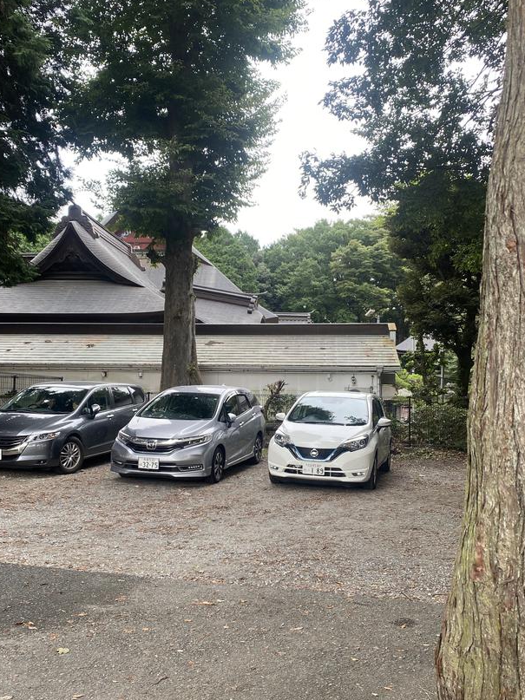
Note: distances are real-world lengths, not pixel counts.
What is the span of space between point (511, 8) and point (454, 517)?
7.43 m

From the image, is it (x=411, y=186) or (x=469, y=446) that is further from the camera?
(x=411, y=186)

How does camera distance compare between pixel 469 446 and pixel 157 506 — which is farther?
pixel 157 506

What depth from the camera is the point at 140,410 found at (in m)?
12.4

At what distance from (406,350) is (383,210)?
8339 millimetres

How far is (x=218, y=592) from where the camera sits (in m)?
5.38

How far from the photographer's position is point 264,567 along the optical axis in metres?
6.25

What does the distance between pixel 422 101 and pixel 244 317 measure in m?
18.6

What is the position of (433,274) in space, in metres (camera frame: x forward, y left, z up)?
(27.39, -7.13, 3.13)

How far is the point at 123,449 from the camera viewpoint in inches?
434

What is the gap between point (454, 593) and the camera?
233cm

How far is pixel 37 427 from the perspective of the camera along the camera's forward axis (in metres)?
11.8

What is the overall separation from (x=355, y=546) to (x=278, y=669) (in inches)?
137

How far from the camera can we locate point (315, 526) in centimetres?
817

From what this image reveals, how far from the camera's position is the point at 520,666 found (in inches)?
82.2

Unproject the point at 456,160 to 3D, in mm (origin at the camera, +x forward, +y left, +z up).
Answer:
(14151, -4122, 4022)

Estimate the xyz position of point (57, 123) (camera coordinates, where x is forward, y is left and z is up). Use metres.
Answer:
(16.90, 5.33, 5.87)

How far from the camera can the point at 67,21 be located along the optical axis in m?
16.4

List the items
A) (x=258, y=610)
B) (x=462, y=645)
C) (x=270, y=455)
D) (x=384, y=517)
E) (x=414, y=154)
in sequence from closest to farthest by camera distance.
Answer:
(x=462, y=645) < (x=258, y=610) < (x=384, y=517) < (x=270, y=455) < (x=414, y=154)

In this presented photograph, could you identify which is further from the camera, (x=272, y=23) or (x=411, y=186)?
(x=272, y=23)

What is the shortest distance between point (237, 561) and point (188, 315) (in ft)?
41.7

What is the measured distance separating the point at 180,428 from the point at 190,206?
26.0ft

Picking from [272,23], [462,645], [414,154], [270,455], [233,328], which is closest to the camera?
[462,645]
